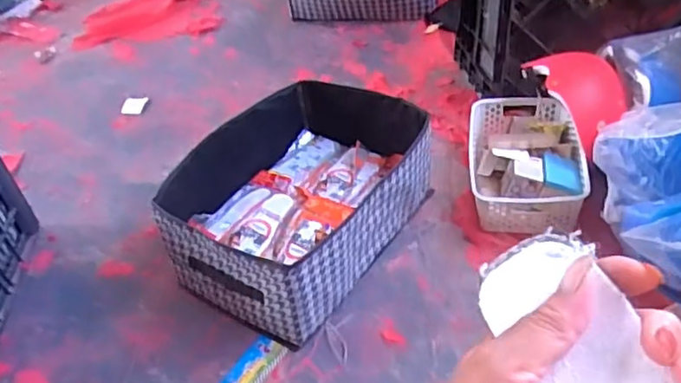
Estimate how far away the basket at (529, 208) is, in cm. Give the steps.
Opposite edges: (529, 97), (529, 233)
True size ~ 25.4 cm
Size in pixels = 233 - 97 = 136 px
Focal length ~ 620 px
Depth = focal length * true size / size in pixels = 620 * 25.4 / 136 = 115.8 cm
